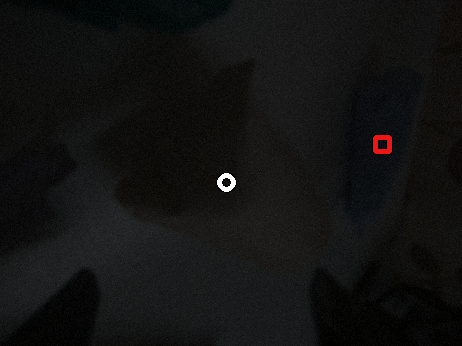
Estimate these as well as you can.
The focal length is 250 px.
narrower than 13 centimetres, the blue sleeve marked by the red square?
Yes.
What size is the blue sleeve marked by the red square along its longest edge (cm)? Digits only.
17.7
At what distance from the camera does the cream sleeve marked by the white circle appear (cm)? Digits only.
9.8
